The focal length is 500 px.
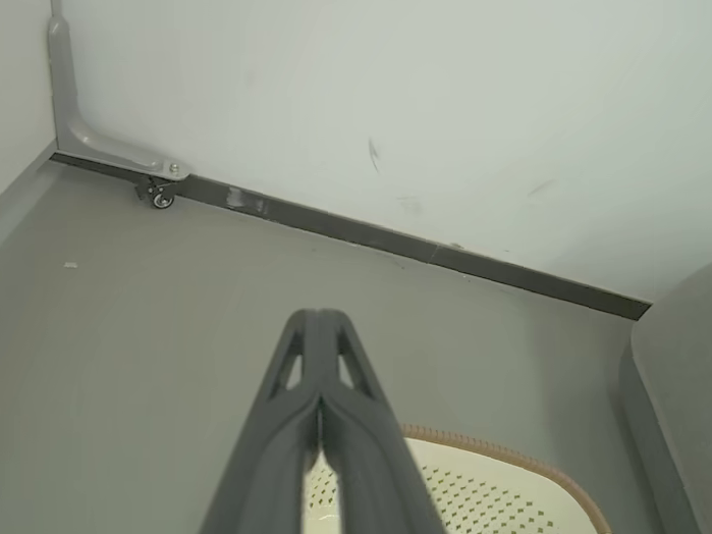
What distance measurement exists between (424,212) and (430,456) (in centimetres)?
50.0

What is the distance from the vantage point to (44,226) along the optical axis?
747mm

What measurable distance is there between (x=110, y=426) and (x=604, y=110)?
2.661ft

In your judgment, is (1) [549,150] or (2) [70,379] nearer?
(2) [70,379]

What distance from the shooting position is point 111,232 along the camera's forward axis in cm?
77.7

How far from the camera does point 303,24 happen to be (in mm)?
718

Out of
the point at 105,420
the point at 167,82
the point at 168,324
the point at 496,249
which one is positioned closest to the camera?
the point at 105,420

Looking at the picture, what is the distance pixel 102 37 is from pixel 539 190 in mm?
739

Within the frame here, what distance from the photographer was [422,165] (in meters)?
0.845

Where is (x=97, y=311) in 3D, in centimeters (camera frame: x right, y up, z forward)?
(-36.2, -6.2, 66.9)

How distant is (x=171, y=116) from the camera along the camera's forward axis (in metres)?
0.813

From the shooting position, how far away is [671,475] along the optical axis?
624mm

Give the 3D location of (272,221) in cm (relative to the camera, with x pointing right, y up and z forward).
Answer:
(-15.4, 8.3, 91.1)

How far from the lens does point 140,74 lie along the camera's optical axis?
30.38 inches

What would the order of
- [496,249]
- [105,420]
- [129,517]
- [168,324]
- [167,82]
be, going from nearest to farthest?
[129,517]
[105,420]
[168,324]
[167,82]
[496,249]

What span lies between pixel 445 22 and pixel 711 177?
1.642 feet

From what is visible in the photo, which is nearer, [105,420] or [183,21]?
[105,420]

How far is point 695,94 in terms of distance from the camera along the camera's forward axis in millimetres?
734

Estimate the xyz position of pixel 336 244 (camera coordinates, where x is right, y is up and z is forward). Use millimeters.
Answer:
(-36, 41, 921)

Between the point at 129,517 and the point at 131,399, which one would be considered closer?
the point at 129,517

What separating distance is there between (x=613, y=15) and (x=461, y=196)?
33.1 cm

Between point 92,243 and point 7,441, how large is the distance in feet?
1.103

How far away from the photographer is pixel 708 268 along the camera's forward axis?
27.33 inches
